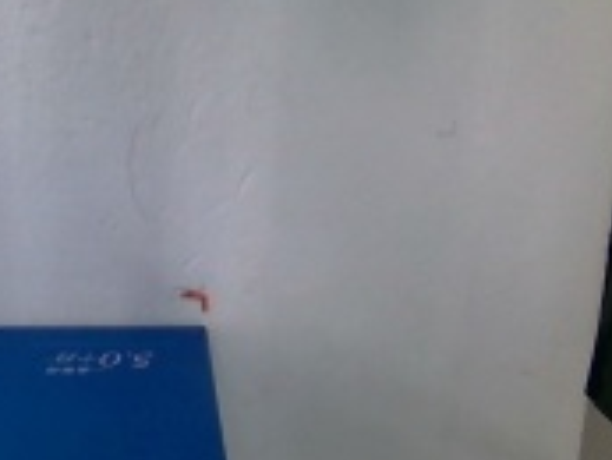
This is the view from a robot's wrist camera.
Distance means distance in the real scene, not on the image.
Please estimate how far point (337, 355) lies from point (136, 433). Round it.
approx 0.10 m

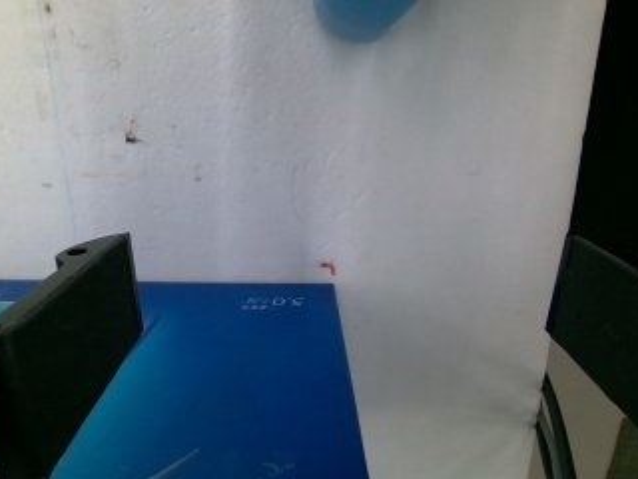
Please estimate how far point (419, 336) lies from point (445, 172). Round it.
approx 0.10 m

